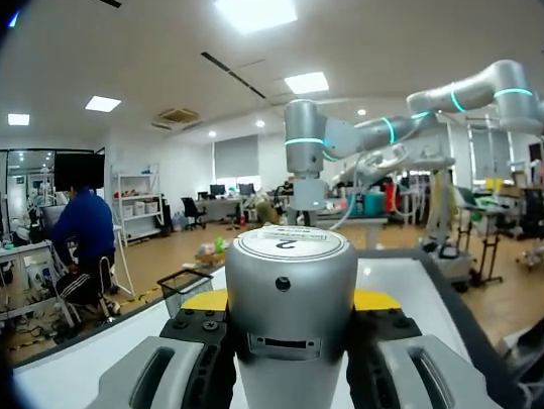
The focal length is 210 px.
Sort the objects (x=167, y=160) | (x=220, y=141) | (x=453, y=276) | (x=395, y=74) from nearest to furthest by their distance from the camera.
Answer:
1. (x=453, y=276)
2. (x=395, y=74)
3. (x=167, y=160)
4. (x=220, y=141)

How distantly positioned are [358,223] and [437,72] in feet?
9.300

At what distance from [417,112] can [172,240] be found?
454.6cm

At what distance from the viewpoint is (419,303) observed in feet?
1.056

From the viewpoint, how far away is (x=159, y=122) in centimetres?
408.4

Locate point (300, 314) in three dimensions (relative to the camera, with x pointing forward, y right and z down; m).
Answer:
(0.065, 0.009, 0.037)

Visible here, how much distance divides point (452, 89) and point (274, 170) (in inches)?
196.36

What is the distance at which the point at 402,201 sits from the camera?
4167 millimetres

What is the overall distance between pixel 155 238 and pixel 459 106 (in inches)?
203.50

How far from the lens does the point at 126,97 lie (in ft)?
8.466

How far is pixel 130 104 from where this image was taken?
2857 millimetres

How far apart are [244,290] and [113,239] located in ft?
5.727

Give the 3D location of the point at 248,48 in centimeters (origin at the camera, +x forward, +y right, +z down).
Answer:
(200.7, -32.3, -180.1)

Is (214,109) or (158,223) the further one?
(158,223)

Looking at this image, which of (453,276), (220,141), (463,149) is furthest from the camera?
(220,141)

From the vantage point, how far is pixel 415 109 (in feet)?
1.880

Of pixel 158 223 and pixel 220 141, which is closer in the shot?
pixel 158 223

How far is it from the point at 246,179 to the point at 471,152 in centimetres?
564.3

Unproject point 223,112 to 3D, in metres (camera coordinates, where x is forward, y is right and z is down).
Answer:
(4.148, -1.059, -1.919)

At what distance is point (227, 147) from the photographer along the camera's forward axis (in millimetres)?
5638

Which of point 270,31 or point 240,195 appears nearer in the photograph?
point 270,31

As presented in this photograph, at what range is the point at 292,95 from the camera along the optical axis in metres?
3.491

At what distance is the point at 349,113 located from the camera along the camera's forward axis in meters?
4.110
